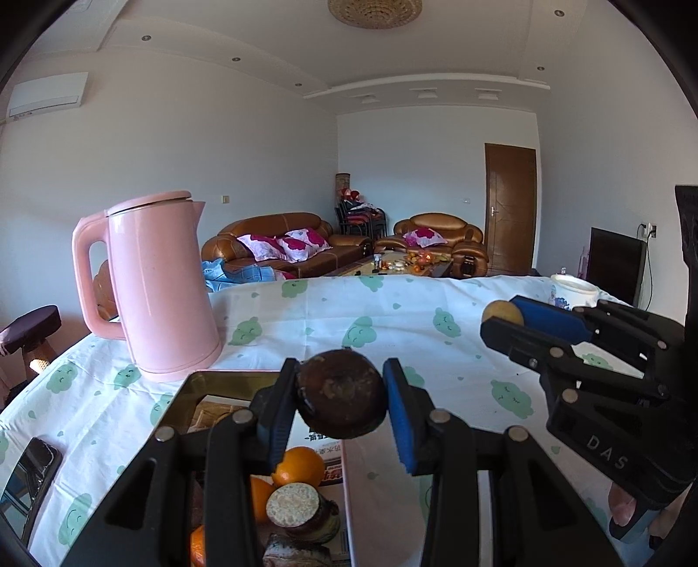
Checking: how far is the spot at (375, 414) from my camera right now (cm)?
The camera is 9.7 cm from the spot at (375, 414).
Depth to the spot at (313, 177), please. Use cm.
Close to 393.5 cm.
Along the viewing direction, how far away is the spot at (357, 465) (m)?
Maybe 0.185 m.
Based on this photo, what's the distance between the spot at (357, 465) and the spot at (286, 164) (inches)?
Just about 151.5 in.
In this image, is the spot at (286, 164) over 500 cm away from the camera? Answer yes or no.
No.
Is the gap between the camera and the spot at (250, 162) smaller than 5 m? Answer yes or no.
Yes.
